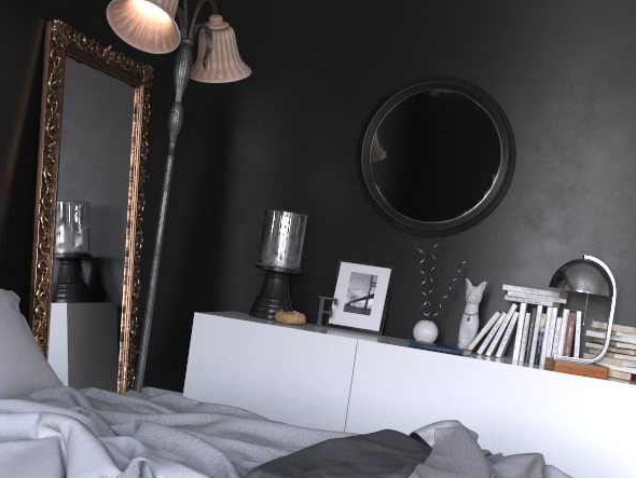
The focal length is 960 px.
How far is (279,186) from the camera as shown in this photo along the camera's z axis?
19.0ft

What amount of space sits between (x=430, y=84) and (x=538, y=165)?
771mm

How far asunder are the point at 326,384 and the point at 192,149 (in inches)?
73.0

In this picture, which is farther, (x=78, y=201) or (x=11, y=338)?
(x=78, y=201)

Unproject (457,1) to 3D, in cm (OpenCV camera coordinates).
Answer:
(80, -136, 554)

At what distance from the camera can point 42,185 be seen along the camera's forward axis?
14.7 feet

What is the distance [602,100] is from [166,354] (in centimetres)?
299

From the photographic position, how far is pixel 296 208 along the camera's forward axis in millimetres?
5754

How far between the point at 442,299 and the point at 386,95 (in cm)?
127

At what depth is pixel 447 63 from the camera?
5.54m

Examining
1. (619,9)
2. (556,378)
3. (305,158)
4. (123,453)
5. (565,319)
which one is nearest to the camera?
(123,453)

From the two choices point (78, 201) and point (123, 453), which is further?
point (78, 201)

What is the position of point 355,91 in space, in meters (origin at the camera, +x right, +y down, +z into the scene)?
(0.22, -0.87, 5.69)

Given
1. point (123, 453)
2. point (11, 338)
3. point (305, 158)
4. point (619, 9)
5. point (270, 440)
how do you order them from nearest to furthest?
point (123, 453), point (270, 440), point (11, 338), point (619, 9), point (305, 158)

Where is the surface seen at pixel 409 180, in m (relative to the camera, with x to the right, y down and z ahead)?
(0.53, -0.34, 5.53)

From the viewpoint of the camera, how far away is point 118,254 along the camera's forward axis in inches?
204

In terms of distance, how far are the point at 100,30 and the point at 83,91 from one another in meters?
0.38

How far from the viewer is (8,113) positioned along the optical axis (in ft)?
14.2

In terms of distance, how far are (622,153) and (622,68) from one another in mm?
469

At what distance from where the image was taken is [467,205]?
5.42m

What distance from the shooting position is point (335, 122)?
5.72m

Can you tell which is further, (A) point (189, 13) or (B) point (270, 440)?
(A) point (189, 13)

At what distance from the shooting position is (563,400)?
4597mm
